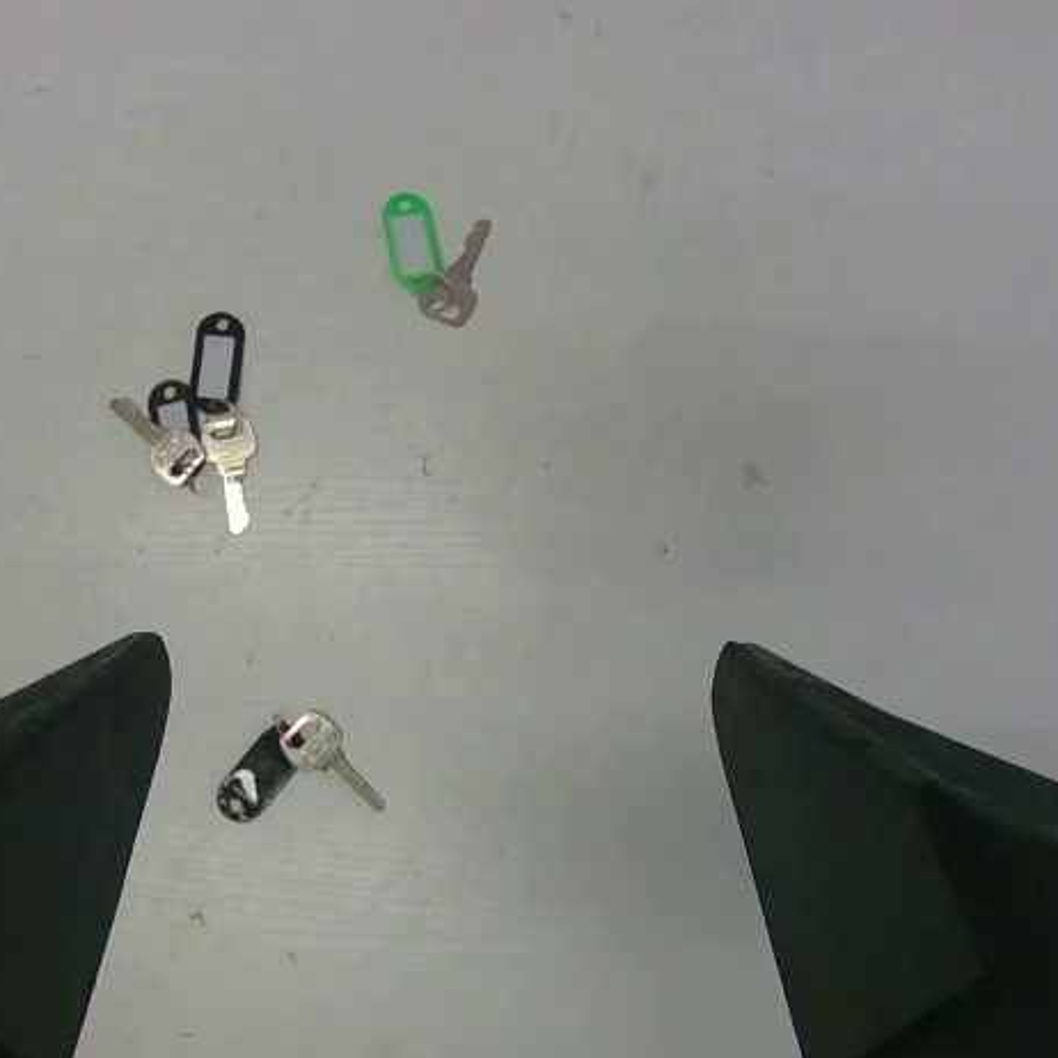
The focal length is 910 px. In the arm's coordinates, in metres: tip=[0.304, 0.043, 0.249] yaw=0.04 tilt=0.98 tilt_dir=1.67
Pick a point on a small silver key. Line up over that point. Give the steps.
Small silver key: pixel (179, 456)
Spot straight below the gripper: (497, 651)
Error right in the picture ≈ -0.146 m
Error up in the picture ≈ 0.087 m
Picture right, in the arm's axes = (cos(yaw), sin(yaw)) = (cos(0.04), sin(0.04)) = (0.999, 0.040)
Picture up, in the arm's axes = (-sin(yaw), cos(yaw)) = (-0.040, 0.999)
Move = error right × picture right + error up × picture up = -0.146 × (0.999, 0.040) + 0.087 × (-0.040, 0.999) = (-0.149, 0.081) m
Goal = tip + move = (0.304, 0.043) + (-0.149, 0.081) = (0.155, 0.124) m
Distance to move = √((-0.149)² + 0.081²) = 0.170 m
Already lined up (within 0.02 m)? 0.170 ≥ 0.02, so no
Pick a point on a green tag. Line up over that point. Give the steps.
Green tag: pixel (413, 250)
Spot straight below the gripper: (497, 651)
Error right in the picture ≈ -0.039 m
Error up in the picture ≈ 0.182 m
Picture right, in the arm's axes = (cos(yaw), sin(yaw)) = (cos(0.04), sin(0.04)) = (0.999, 0.040)
Picture up, in the arm's axes = (-sin(yaw), cos(yaw)) = (-0.040, 0.999)
Move = error right × picture right + error up × picture up = -0.039 × (0.999, 0.040) + 0.182 × (-0.040, 0.999) = (-0.046, 0.180) m
Goal = tip + move = (0.304, 0.043) + (-0.046, 0.180) = (0.258, 0.223) m
Distance to move = √((-0.046)² + 0.180²) = 0.186 m
Already lined up (within 0.02 m)? 0.186 ≥ 0.02, so no
